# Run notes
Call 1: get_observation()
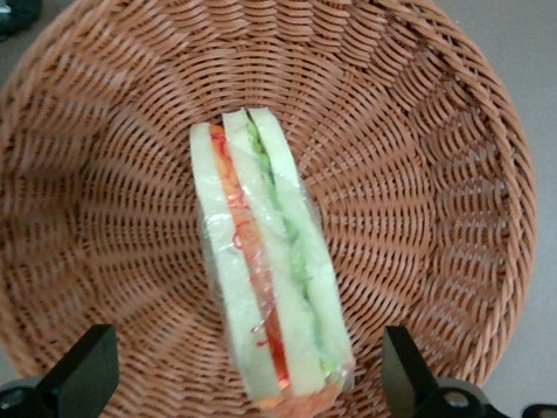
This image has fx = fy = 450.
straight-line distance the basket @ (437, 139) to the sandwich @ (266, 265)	13.4 cm
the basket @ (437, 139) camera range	25.8 cm
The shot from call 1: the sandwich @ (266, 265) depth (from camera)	19.1 cm
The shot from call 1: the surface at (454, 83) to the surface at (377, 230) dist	9.5 cm
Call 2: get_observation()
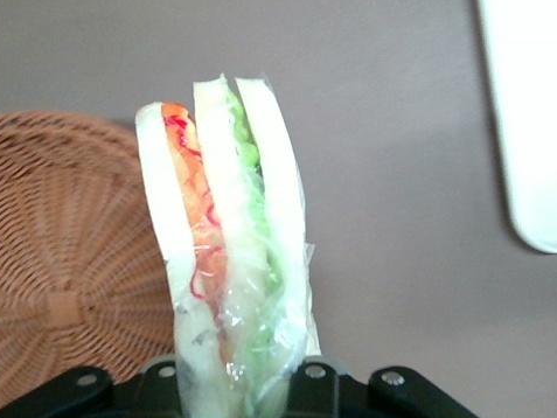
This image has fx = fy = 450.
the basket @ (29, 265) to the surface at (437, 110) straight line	33.2 cm
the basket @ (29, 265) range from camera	35.2 cm
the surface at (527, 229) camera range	32.8 cm
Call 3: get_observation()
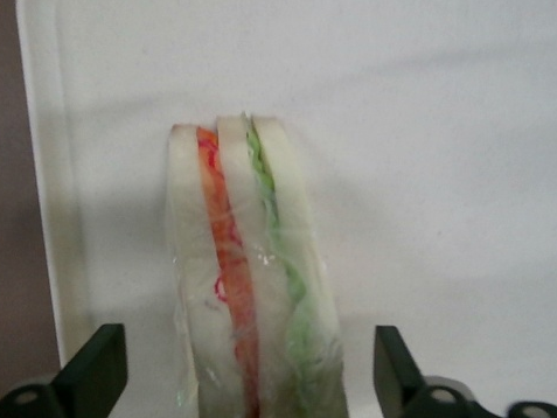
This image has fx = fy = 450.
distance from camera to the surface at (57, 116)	20.0 cm
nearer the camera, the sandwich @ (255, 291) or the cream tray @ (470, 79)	The sandwich
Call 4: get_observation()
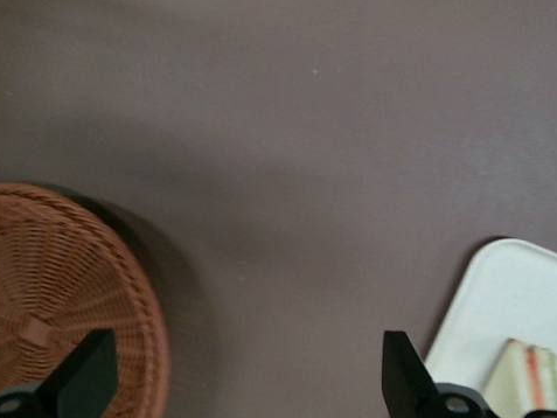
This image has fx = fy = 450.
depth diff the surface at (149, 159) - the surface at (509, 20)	6.4 cm
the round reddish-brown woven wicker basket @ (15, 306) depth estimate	44.7 cm
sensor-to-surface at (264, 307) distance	42.1 cm
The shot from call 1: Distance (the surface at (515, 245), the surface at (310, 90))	13.9 cm
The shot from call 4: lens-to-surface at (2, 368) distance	45.8 cm
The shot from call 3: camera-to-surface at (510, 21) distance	19.3 cm
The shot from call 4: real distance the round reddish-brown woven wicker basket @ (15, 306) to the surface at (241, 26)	34.4 cm
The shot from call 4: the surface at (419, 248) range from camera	39.1 cm
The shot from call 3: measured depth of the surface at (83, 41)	19.6 cm
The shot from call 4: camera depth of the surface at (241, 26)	39.6 cm
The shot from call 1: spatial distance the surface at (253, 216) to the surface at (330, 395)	8.1 cm
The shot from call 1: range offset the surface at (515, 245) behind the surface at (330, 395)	6.0 cm
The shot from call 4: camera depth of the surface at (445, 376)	39.8 cm
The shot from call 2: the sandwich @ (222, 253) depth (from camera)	12.7 cm
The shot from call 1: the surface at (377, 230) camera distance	27.3 cm
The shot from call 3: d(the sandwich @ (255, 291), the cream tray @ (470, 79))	13.4 cm
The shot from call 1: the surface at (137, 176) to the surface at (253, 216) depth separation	6.4 cm
